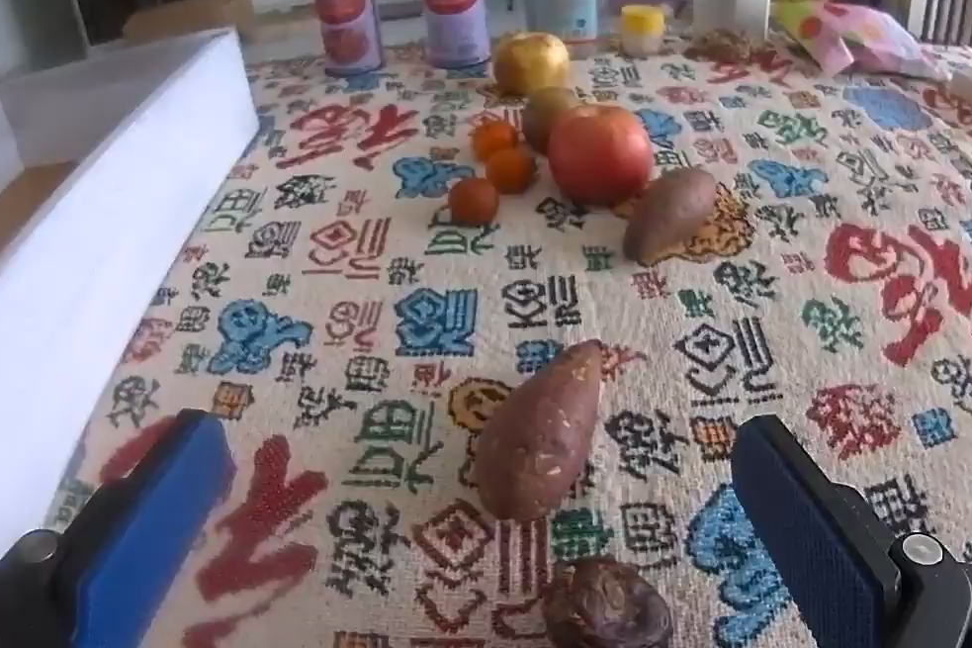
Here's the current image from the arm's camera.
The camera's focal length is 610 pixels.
In reality, the sweet potato near (530, 455) is 3.8 cm wide.
Out of the long white box near (57, 263) and the sweet potato near (530, 455), the one further from the camera is the long white box.
The segment joining the long white box near (57, 263) and the sweet potato near (530, 455) has a length of 24.4 cm.
